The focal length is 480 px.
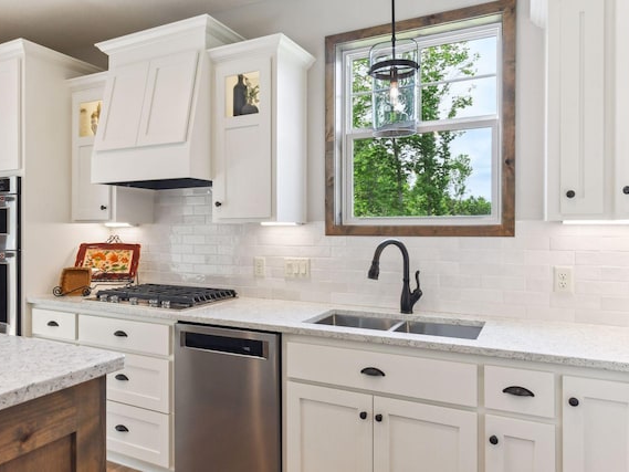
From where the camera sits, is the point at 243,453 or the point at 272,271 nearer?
the point at 243,453

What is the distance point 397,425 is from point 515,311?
88cm

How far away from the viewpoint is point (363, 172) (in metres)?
2.86

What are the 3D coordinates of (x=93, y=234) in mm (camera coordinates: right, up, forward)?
(-1624, 8, 3481)

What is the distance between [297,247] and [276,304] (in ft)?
1.23

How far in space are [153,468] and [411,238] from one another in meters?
1.88

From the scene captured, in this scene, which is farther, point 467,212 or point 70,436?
point 467,212

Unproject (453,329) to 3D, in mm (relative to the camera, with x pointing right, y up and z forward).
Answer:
(691, -467, 2402)

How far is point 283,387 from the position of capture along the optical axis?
7.21ft

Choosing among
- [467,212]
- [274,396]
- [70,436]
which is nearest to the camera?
[70,436]

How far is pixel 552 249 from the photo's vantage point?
2.33m

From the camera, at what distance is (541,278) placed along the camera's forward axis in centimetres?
235

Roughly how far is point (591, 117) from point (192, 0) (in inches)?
93.8

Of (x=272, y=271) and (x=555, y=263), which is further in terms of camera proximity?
(x=272, y=271)

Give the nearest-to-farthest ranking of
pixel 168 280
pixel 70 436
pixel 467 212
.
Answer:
pixel 70 436 → pixel 467 212 → pixel 168 280

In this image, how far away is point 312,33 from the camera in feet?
9.44

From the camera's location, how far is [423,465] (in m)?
1.94

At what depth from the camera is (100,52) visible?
3650 mm

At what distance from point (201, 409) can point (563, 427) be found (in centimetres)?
158

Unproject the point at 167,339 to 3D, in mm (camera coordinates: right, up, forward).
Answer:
(-763, -539, 2467)

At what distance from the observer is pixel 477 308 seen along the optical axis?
2480mm

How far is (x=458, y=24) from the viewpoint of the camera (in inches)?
101

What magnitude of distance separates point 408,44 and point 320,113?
28.8 inches
